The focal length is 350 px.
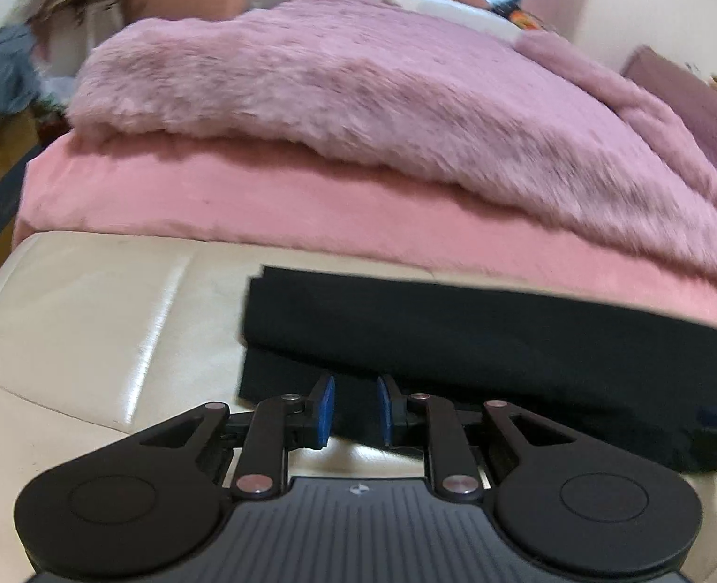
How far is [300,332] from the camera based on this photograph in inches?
8.23

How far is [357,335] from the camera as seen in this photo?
0.674 feet

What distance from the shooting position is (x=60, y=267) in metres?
0.221

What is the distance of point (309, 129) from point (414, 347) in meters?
0.191

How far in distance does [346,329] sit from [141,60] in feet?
1.000

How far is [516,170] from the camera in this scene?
0.955ft

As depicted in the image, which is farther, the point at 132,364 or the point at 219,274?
the point at 219,274

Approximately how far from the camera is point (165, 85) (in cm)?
23.2

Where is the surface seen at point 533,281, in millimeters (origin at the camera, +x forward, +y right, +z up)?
(308, 169, 10)

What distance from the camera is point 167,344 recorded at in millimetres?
203

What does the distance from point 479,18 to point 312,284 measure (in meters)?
2.110

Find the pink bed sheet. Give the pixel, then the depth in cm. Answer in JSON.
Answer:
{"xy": [216, 206], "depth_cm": 27.3}

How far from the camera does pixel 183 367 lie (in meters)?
0.196

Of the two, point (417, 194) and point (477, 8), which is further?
point (477, 8)

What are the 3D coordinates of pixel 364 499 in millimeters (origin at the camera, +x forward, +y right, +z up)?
(56, 1, -38)

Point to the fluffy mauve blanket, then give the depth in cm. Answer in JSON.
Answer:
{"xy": [357, 103], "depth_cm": 26.0}

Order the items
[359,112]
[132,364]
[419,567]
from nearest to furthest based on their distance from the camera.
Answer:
1. [419,567]
2. [132,364]
3. [359,112]

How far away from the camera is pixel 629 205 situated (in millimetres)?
317

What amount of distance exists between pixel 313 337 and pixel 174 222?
0.167 metres
